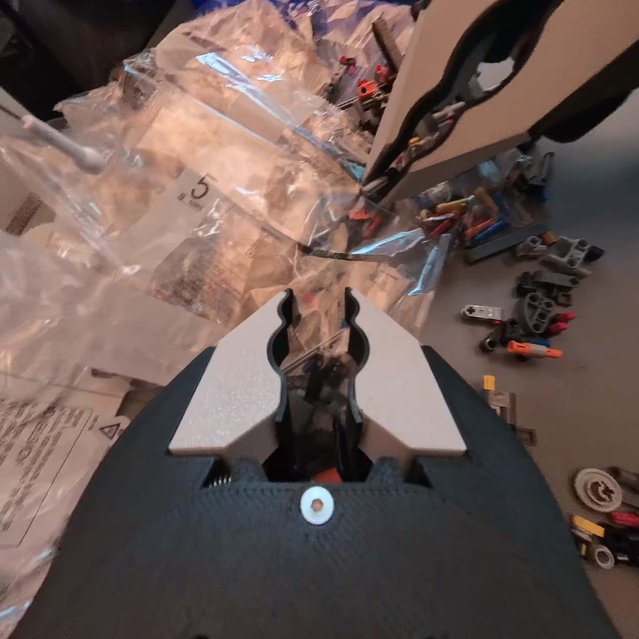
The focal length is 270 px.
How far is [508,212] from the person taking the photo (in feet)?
0.605

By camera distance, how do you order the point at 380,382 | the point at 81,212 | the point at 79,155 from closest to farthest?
the point at 380,382 < the point at 79,155 < the point at 81,212

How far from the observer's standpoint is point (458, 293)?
0.576 feet

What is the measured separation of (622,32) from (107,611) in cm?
18.5

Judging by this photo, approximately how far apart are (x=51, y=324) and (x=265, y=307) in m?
0.087

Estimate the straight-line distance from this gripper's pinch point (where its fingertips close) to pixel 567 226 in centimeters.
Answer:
17.6

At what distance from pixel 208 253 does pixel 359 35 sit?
247mm

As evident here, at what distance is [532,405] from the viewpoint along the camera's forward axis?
151mm

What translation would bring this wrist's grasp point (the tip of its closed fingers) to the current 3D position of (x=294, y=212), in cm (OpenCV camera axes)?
(-1.6, -5.4, 2.1)

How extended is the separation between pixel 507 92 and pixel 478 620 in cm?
14.8

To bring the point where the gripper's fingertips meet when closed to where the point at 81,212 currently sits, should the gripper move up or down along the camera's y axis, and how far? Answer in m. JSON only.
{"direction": "up", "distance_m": 0.055}

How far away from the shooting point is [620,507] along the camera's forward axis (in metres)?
0.132

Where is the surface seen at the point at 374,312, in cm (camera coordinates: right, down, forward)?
(2.3, -0.3, 11.2)

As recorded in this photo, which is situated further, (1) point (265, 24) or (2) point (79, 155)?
(1) point (265, 24)

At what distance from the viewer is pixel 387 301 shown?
0.581 feet

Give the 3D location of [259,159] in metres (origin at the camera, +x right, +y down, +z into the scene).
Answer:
(-0.040, -0.107, 0.180)

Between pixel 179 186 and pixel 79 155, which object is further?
pixel 179 186

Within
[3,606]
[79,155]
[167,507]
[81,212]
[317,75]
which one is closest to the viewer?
[167,507]

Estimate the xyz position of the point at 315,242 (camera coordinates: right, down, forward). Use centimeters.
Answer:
(-0.2, -5.0, 17.3)

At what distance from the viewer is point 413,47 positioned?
0.107 m

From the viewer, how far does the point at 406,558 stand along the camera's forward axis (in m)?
0.043

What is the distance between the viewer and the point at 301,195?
0.175 meters

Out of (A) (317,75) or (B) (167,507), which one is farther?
(A) (317,75)

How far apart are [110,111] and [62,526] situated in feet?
0.931

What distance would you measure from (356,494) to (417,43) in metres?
0.156

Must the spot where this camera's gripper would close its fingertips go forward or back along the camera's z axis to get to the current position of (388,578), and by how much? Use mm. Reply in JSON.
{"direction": "back", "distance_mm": 111}

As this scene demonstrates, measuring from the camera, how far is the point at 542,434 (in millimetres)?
146
